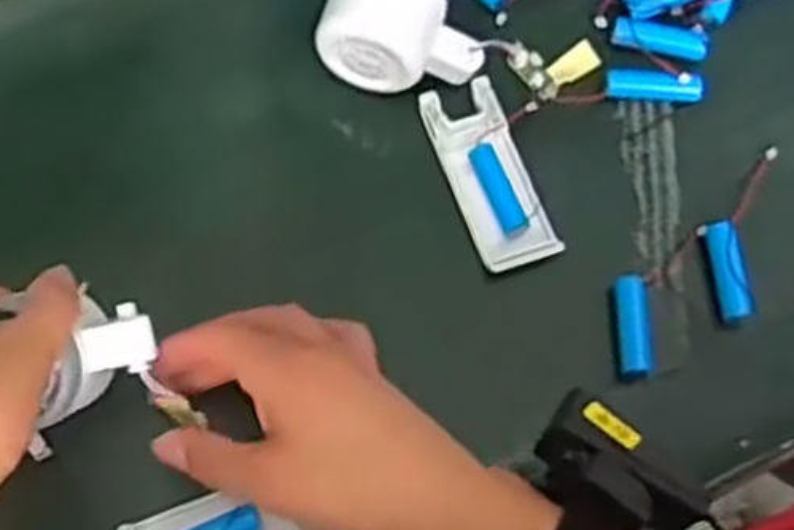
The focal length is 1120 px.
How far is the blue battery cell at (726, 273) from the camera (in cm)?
55.9
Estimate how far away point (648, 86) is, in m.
0.585
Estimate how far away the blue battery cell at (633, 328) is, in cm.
54.7
